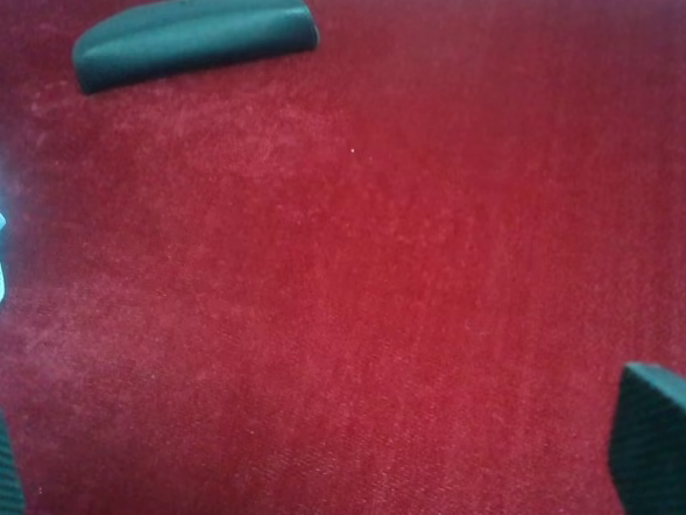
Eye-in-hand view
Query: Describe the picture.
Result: A smooth dark case lies near the top left of a red cloth surface, with ridged dark gripper fingers at the lower corners and a pale, bright item cut off at the left edge.
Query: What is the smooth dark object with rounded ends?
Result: a dark case, possibly for glasses
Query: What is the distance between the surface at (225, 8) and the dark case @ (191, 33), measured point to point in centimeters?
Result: Approximately 3.3 centimetres.
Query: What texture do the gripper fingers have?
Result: ridged
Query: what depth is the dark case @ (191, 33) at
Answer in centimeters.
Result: Approximately 53.7 centimetres.
